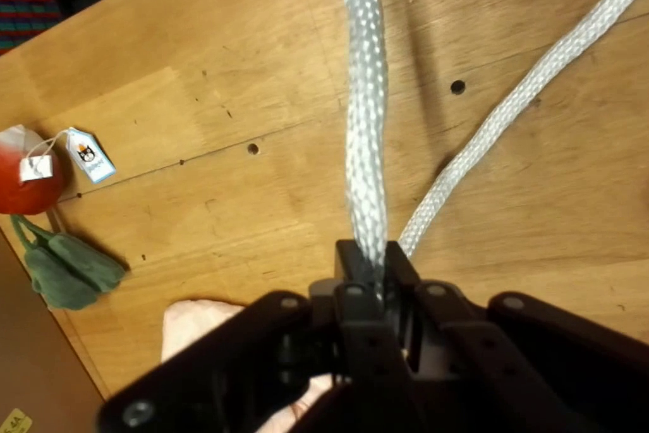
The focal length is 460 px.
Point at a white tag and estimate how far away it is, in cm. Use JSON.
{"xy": [88, 155], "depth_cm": 44.0}
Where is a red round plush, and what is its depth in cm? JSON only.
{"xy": [9, 196], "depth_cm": 41.1}
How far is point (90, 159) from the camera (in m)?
0.441
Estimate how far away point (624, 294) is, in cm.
32.1
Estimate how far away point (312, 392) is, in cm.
41.1
